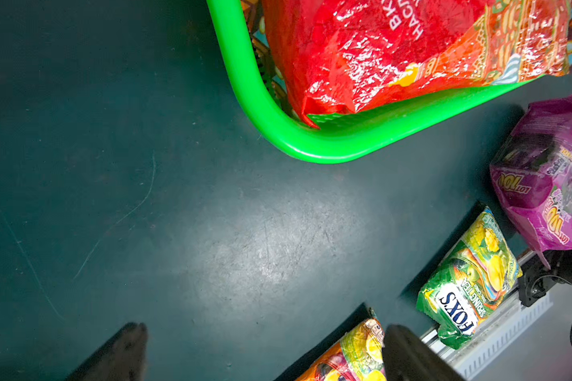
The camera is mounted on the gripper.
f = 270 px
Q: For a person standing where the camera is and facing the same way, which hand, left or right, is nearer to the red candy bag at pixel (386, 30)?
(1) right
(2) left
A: (1)
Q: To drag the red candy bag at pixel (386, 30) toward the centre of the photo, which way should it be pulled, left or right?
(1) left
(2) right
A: (1)
